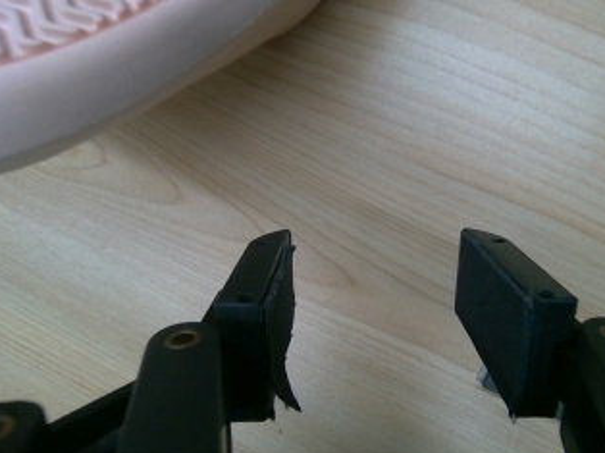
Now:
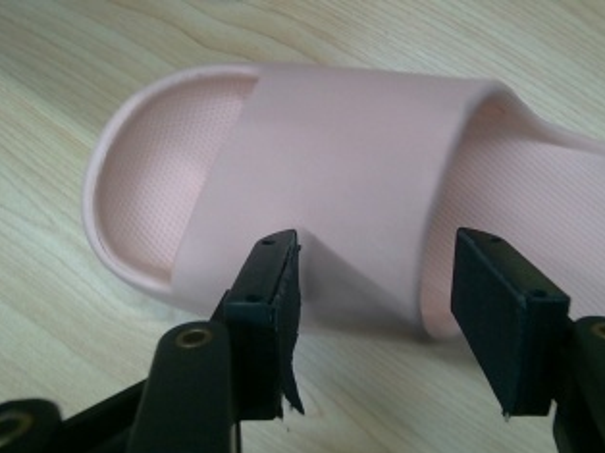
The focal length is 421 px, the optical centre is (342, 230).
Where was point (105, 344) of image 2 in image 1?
[43, 197]
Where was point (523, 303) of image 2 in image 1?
on the gripper
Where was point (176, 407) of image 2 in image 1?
on the gripper
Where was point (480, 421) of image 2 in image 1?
[432, 225]
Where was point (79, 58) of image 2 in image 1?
out of view
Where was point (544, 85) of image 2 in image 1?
out of view
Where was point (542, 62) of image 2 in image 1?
out of view
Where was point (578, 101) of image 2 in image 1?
out of view
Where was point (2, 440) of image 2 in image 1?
on the gripper
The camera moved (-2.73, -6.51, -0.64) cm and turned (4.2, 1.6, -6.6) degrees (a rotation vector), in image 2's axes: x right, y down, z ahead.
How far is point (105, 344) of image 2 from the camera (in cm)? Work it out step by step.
Match in image 1: (43, 197)
Lens distortion: small
With the camera's turn undone = (43, 197) rotated by (-4.2, -1.6, 6.6) degrees = (31, 192)
Parallax in y = 192 - 344 = -152 px
Pixels from centre = 192 - 230 = -38 px
Depth = (focal length × move down - pixels from centre × move ahead) / parallax = (421 × (-6.51) - (-38) × (-0.64)) / (-152) = (-2740.71 - 24.32) / (-152) = -2765.03 / (-152) = 18.2 cm
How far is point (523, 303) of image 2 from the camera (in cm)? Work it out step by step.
Match in image 1: it moves with the camera, so can't triangulate
Depth ≈ 7.2 cm
